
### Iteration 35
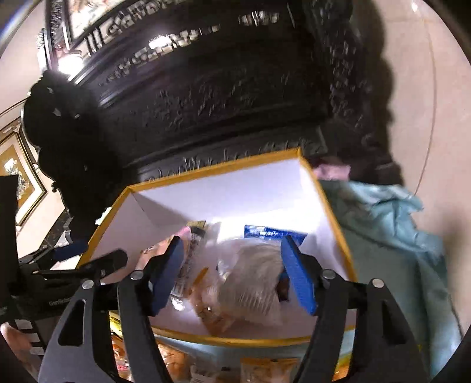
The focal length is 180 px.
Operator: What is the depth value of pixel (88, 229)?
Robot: 358 millimeters

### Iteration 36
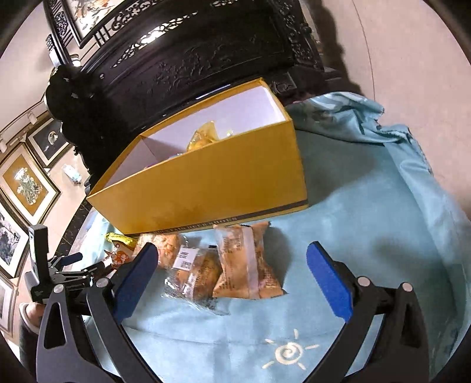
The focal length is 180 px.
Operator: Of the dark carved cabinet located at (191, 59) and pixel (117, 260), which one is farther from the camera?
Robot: The dark carved cabinet located at (191, 59)

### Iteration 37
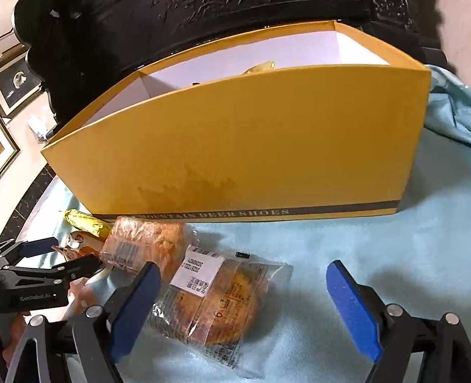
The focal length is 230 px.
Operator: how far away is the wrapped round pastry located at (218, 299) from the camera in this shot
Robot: 124 millimeters
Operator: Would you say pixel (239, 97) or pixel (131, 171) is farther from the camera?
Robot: Pixel (131, 171)
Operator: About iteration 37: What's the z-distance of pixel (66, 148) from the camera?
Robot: 161 millimeters
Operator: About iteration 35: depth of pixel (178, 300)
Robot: 229 millimeters
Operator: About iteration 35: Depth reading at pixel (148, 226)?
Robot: 359 millimeters
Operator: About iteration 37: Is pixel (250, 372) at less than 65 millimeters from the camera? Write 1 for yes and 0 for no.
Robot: 0
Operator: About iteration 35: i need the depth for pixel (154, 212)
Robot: 351 millimeters
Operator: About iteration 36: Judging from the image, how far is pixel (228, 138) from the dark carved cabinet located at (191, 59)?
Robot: 378 millimeters
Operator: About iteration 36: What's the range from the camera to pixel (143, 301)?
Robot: 198 millimeters
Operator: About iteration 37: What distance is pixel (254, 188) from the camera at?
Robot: 158 millimeters
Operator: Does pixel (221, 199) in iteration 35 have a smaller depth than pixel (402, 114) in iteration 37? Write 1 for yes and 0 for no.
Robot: 0
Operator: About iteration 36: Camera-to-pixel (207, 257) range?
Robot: 191 millimeters
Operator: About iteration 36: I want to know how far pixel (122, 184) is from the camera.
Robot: 197 millimeters
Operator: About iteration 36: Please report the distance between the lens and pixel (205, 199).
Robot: 207 millimeters
